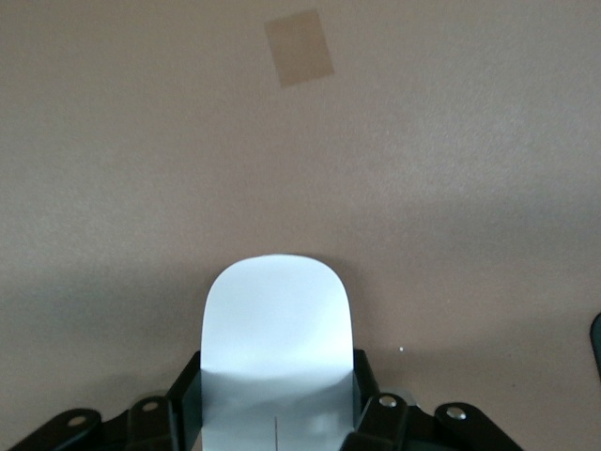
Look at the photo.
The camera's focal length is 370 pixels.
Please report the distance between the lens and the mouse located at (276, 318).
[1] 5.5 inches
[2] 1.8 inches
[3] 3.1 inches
1
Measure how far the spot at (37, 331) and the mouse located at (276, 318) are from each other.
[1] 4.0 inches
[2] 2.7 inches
1
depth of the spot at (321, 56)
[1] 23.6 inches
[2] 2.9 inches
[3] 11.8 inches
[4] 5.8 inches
4
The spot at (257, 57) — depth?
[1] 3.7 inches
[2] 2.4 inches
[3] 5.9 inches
3
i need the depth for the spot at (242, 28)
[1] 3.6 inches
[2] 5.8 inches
2
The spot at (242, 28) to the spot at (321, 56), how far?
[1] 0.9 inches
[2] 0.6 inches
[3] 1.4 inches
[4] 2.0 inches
3
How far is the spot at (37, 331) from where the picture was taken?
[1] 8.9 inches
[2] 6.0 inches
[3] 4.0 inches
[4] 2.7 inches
2
